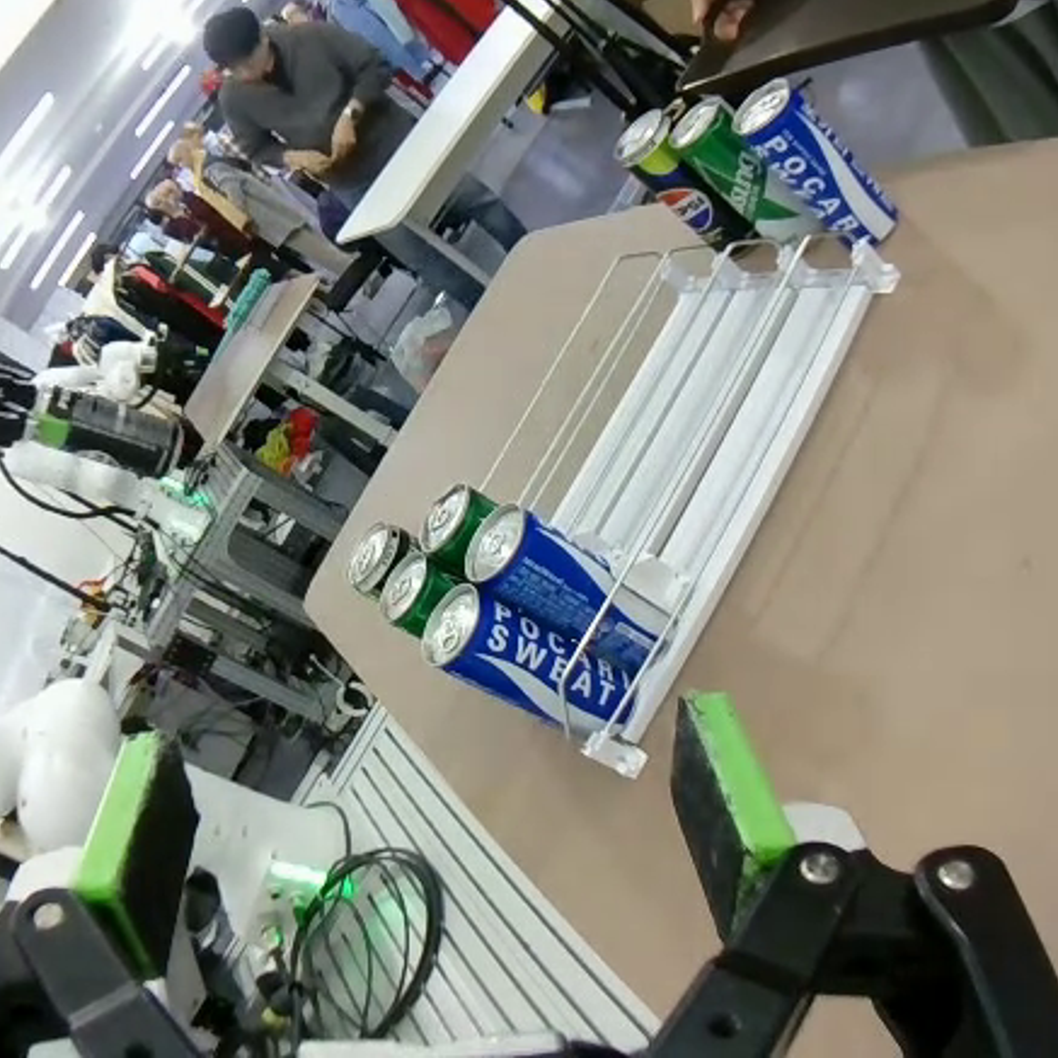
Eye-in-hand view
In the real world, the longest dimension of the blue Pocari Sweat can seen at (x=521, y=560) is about 12.9 centimeters.
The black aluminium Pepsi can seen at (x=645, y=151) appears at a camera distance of 64.9 centimeters.
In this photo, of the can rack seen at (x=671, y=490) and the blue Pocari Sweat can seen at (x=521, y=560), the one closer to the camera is the blue Pocari Sweat can.
